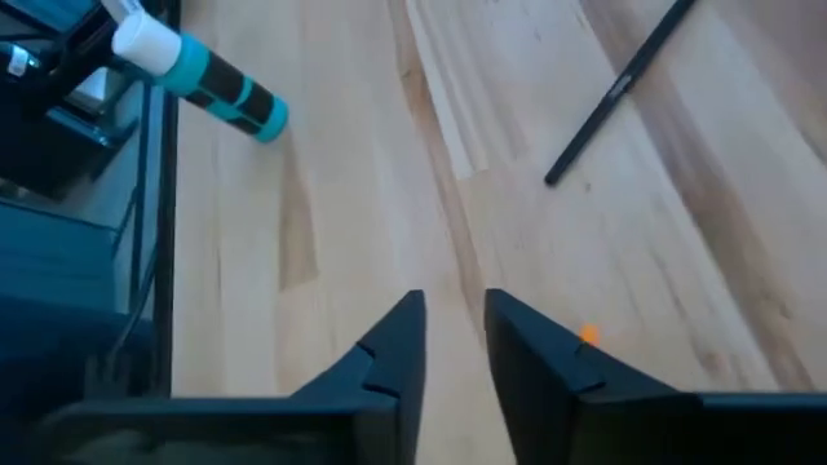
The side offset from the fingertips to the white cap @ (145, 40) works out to 16 centimetres left.
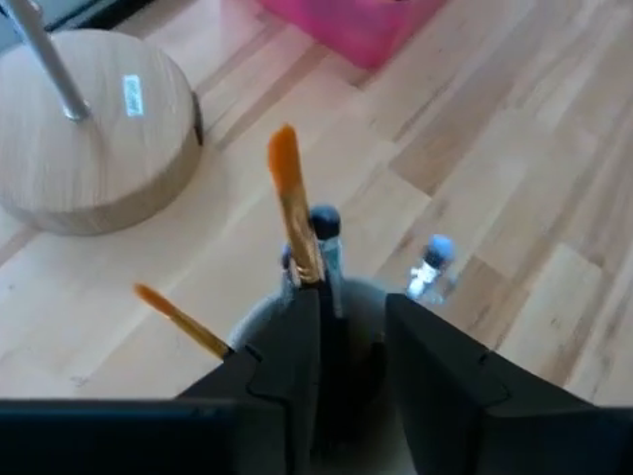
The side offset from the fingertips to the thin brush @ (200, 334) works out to 7 centimetres left.
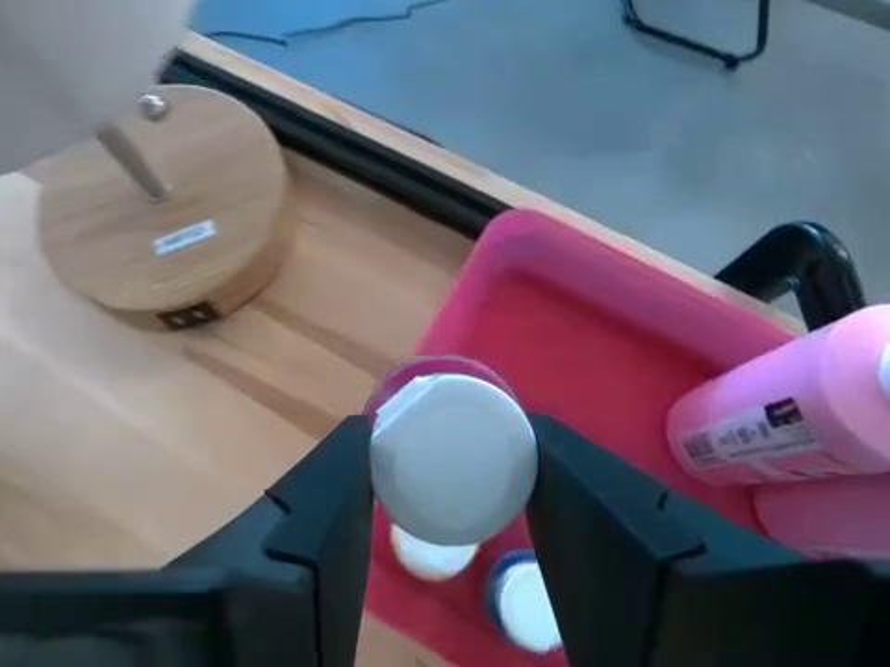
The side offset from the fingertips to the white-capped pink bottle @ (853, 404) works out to 12 centimetres right.
